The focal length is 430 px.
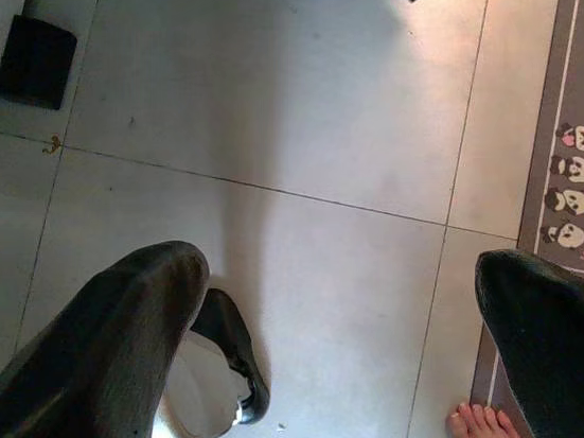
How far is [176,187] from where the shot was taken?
2.068 ft

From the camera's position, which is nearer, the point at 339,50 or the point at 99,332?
the point at 99,332

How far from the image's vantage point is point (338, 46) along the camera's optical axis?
0.64 meters

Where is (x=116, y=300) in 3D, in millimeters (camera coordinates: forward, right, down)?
(68, -27, 13)

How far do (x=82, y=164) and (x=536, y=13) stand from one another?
2.422ft

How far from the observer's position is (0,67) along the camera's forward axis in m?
0.60

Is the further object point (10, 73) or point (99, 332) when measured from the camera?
point (10, 73)

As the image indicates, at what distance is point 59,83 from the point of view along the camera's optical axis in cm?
62.0

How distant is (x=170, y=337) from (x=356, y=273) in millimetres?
575

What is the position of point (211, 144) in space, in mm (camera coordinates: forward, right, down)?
(631, -118, -109)

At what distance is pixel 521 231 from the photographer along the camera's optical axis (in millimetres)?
653

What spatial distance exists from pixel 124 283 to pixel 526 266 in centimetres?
7.4

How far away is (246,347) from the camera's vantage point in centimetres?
62.2

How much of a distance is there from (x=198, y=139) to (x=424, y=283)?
40.2cm

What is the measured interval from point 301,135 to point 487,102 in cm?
29.6

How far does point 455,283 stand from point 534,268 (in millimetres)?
613

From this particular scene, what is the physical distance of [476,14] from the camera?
2.160 ft

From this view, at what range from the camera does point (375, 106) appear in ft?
2.11

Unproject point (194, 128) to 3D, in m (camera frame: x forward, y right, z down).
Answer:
(0.630, -0.142, -0.132)

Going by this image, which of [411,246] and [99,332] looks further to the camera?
[411,246]

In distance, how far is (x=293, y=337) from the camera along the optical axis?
64.5 cm
